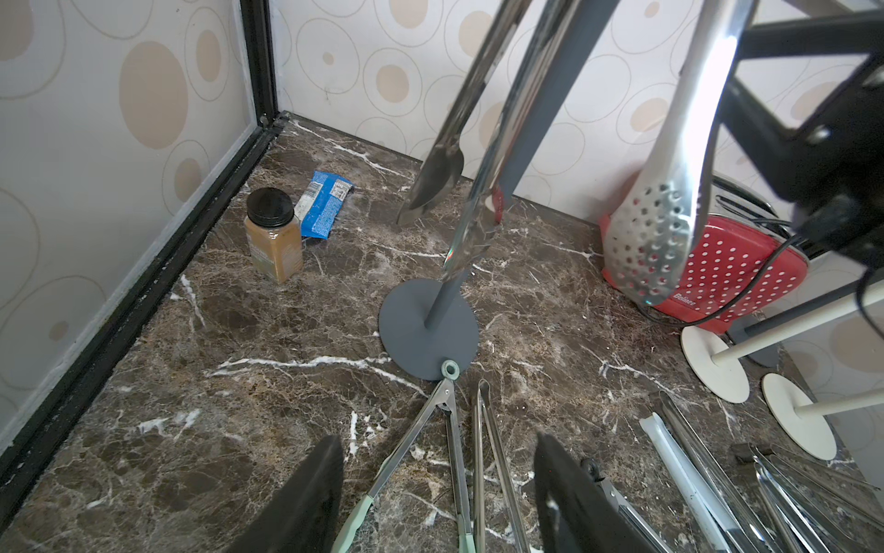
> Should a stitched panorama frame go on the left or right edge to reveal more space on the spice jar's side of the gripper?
Left
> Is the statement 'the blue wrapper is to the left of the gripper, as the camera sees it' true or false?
True
